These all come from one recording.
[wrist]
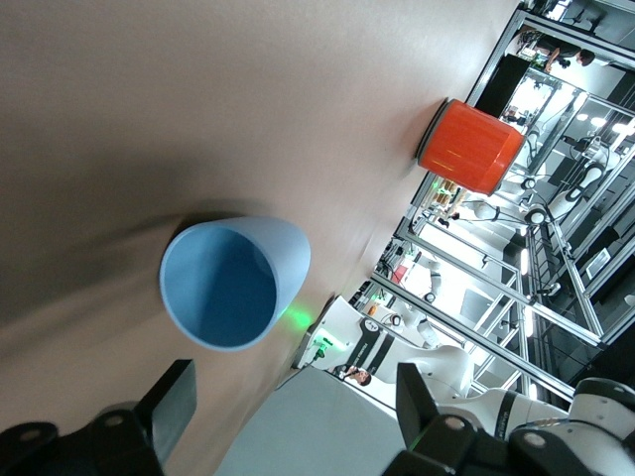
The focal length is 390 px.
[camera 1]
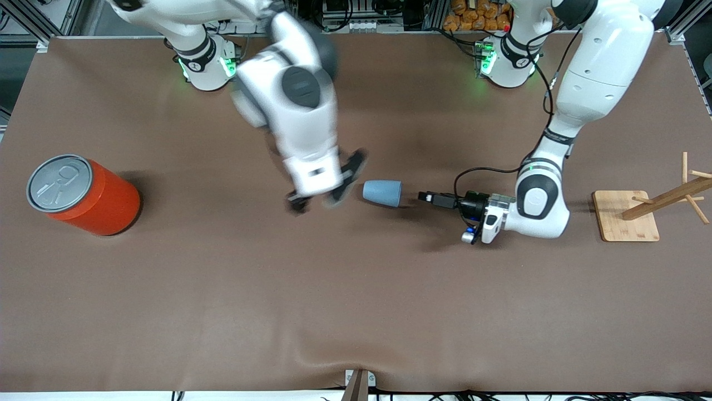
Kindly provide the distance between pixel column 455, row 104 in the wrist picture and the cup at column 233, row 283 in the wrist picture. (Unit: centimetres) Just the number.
79.8
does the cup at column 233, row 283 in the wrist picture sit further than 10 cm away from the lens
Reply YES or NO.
YES.
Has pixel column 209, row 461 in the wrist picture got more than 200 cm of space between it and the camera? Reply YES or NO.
NO.
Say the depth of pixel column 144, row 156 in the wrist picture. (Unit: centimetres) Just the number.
17.2
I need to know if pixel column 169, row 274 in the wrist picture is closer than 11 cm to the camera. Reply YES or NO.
NO.
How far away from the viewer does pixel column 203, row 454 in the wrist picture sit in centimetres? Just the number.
58.4
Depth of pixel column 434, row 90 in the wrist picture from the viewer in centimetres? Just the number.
72.1
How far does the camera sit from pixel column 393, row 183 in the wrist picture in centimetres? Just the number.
88.8
